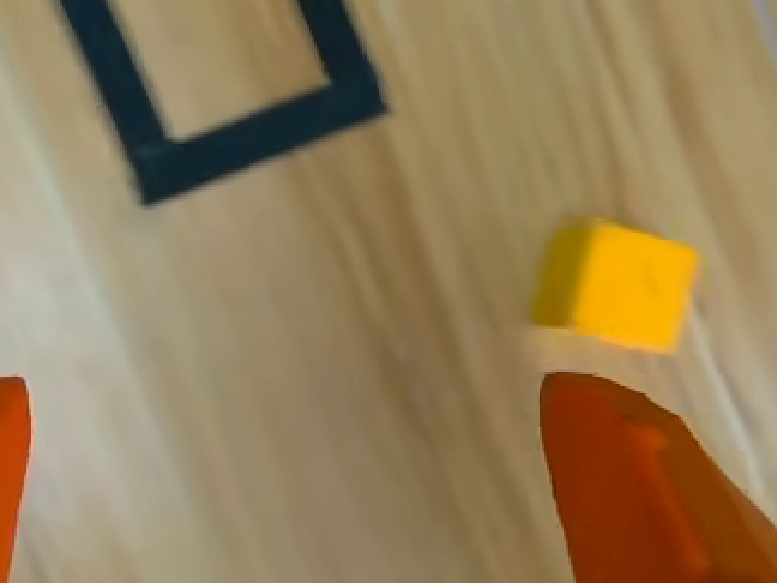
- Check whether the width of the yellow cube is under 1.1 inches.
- no
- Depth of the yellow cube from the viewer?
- 13.1 inches
